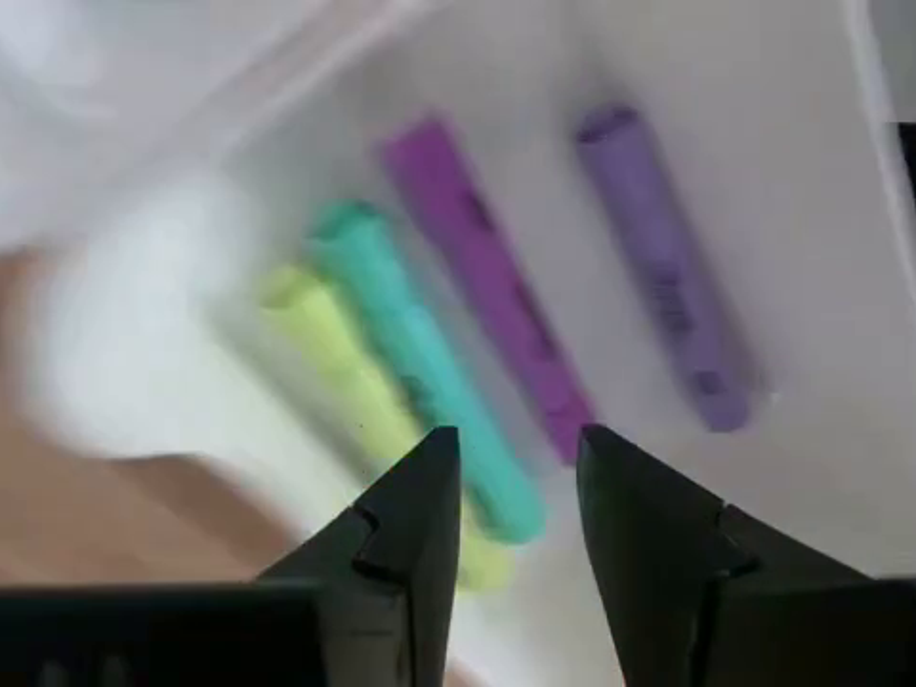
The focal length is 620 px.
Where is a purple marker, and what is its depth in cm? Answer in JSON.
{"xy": [617, 149], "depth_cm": 16.4}
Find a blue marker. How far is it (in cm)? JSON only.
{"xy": [359, 260], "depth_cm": 15.2}
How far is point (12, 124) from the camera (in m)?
0.13
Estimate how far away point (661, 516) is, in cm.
7.1
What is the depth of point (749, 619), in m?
0.05
